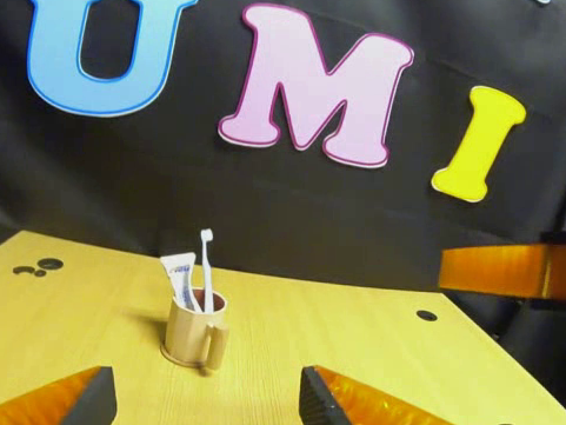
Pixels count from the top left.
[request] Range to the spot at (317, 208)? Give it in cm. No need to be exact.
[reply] approximately 80 centimetres
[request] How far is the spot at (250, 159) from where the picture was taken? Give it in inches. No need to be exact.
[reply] approximately 29 inches
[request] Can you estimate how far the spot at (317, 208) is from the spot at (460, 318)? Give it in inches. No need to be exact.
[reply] approximately 20 inches
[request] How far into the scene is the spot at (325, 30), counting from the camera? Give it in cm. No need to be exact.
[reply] approximately 65 centimetres
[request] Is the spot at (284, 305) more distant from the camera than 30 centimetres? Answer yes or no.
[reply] yes
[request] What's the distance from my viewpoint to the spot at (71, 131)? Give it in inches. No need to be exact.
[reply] approximately 26 inches
